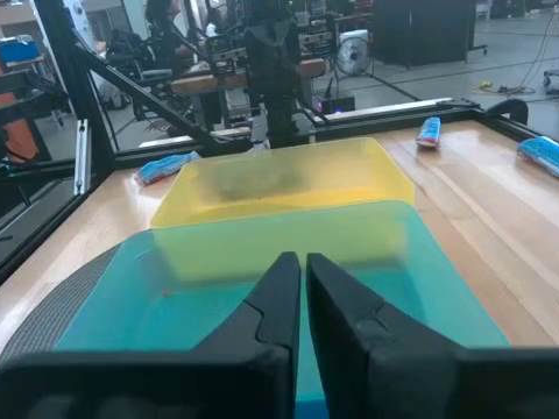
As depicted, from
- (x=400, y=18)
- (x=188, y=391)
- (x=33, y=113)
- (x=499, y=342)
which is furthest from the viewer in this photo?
(x=400, y=18)

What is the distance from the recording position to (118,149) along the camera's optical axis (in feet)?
2.559

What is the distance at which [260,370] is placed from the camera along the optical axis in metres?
0.034

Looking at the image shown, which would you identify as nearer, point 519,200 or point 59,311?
point 59,311

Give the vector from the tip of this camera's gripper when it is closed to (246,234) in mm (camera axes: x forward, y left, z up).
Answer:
(235, 39, -6)

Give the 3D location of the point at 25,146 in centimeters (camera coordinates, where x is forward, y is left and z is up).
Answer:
(304.3, 211.7, 52.8)

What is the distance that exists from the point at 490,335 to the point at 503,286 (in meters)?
0.139

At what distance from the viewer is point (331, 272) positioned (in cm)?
9.0

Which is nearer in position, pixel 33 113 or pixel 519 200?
pixel 519 200

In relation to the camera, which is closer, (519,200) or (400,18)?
(519,200)

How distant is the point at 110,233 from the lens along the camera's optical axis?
50.6 centimetres

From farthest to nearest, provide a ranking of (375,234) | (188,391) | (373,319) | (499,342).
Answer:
1. (375,234)
2. (499,342)
3. (373,319)
4. (188,391)

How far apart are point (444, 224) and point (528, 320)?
0.479ft

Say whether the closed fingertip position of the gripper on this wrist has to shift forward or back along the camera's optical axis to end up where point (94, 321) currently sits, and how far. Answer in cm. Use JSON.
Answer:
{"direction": "forward", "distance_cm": 15.6}

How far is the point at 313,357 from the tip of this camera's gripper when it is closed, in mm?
193

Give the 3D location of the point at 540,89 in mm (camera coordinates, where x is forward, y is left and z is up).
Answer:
(3630, -2533, 1169)

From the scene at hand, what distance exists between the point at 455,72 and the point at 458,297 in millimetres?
5260

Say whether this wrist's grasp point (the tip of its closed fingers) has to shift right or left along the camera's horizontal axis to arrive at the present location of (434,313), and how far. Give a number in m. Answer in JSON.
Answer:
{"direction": "right", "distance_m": 0.108}

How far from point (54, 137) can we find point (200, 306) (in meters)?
4.450

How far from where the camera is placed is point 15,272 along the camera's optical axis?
0.449 meters

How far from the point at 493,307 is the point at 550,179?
0.264 metres

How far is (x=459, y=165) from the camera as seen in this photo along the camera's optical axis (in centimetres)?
54.2

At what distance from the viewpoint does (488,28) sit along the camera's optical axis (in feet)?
17.944

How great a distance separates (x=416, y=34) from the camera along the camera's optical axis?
5.110 m

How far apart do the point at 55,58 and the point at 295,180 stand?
1.614ft

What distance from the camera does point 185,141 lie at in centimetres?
77.7

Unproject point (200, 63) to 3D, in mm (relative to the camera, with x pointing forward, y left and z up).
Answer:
(2242, 477, 884)
